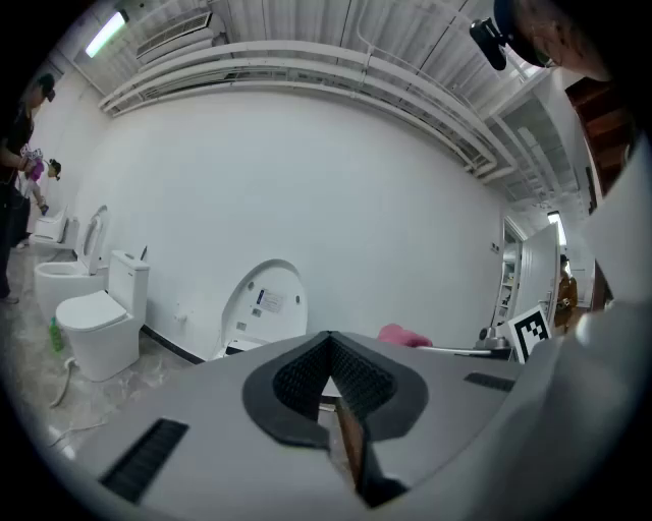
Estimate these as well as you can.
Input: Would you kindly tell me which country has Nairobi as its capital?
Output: Kenya
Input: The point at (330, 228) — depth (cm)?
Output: ~101.4 cm
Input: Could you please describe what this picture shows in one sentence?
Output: A fisheye view from a gripper shows a white-walled room with several white toilets on the left, white pipes near the ceiling, and people at the edges.
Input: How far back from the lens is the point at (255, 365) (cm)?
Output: ~6.2 cm
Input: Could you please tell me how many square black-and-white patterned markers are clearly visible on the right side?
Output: Just one
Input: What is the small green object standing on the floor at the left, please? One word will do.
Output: Bottle
